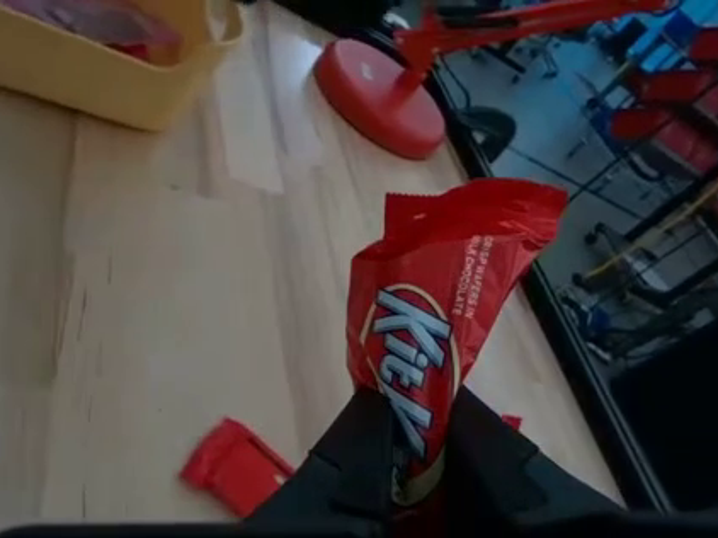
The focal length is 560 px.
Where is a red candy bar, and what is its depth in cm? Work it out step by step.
Pixel: (434, 274)
Endpoints: (351, 286), (480, 347)
Apparent span = √((480 − 351)² + (347 − 286)²) = 143 px
Physical span ≈ 2.6 cm
Distance = focal length × physical span ÷ apparent span = 560 × 2.6 ÷ 143 = 10.2 cm
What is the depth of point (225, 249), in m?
0.319
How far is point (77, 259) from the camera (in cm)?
25.8
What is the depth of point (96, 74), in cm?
28.9
